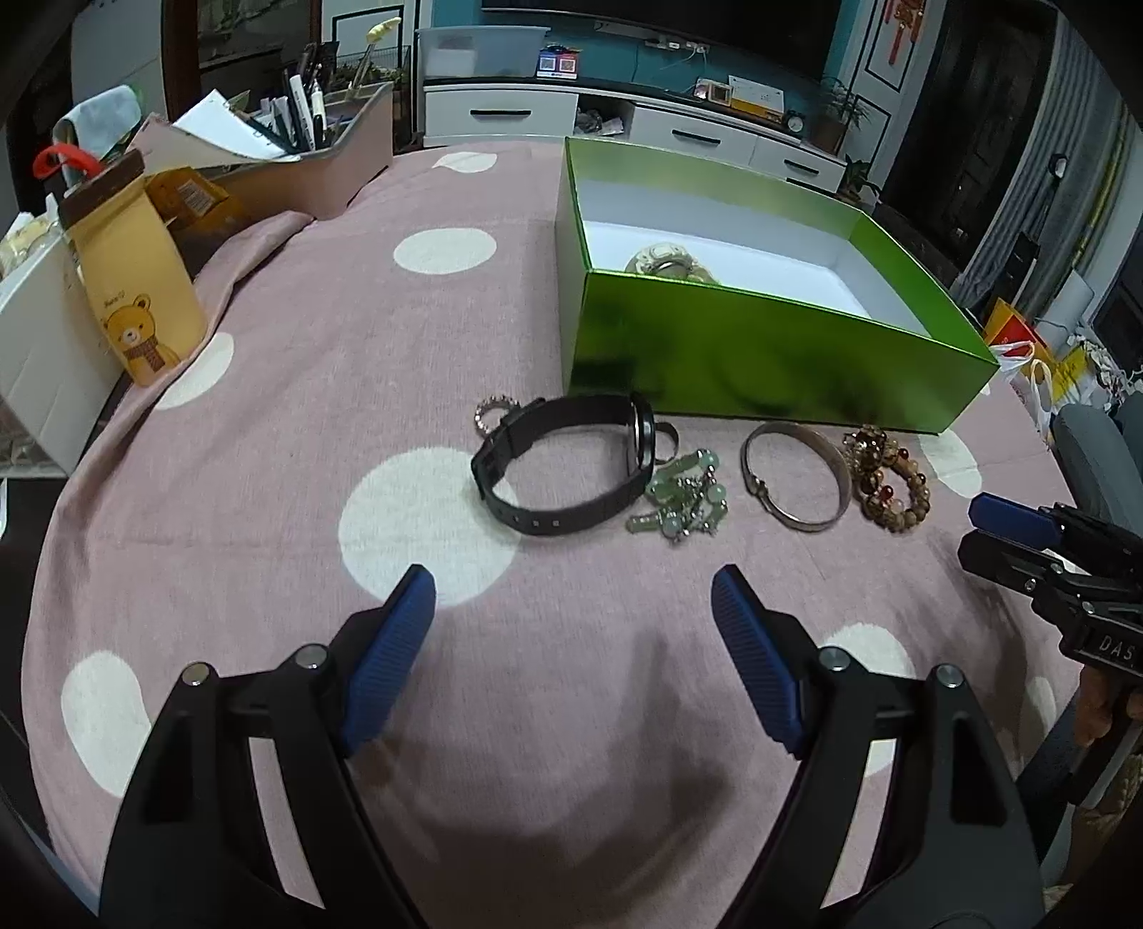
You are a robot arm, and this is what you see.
Is the strip of image to the left of the pen holder box near <319, 185> narrower than the strip to its right?
yes
Looking at this photo directly, which side of the picture is the pen holder box near <319, 185> on, left or right?
left
Taking x to grow rightward, would the offset dx = x_object - x_centre for the green box near <784, 343> be negative or positive?
positive
